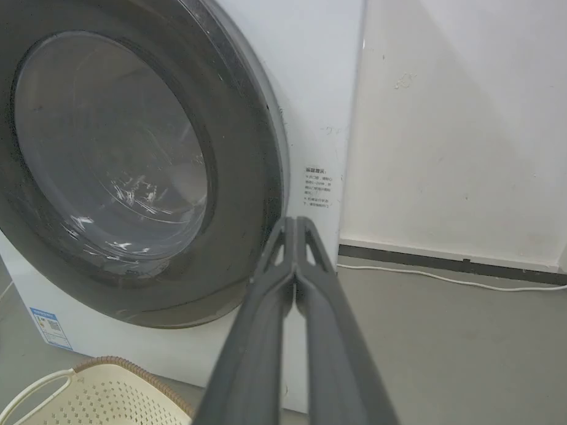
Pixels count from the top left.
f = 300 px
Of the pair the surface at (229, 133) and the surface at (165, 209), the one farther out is the surface at (165, 209).
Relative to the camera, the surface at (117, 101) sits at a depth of 376 mm.
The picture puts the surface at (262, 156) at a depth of 285 mm.
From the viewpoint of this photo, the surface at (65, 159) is 440 mm away.
